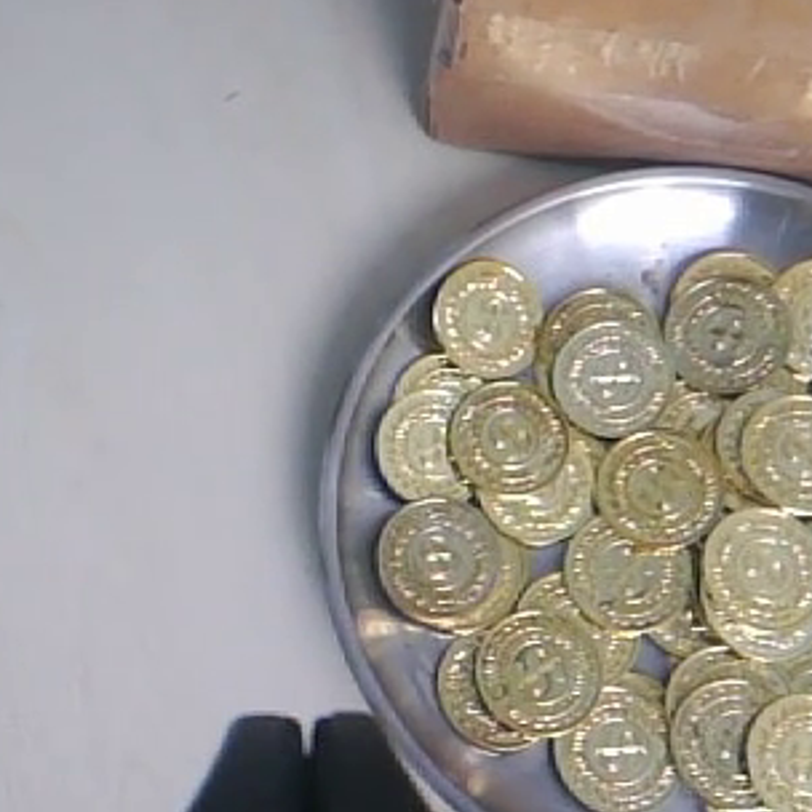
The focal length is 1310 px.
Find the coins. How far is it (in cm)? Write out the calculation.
Position in the image: (703, 511)
Opposite edges: (596, 488), (719, 488)
Apparent size = 719 - 596 = 123 px
Actual size: about 3.3 cm
Depth = focal length * actual size / apparent size = 1310 * 3.3 / 123 = 35.1 cm
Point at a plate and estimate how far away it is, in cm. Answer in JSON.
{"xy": [495, 794], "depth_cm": 35.2}
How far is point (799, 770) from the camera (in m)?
0.34
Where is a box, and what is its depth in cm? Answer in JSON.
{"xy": [786, 14], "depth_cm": 30.2}
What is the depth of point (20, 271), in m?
0.40
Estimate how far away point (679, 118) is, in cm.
35.3
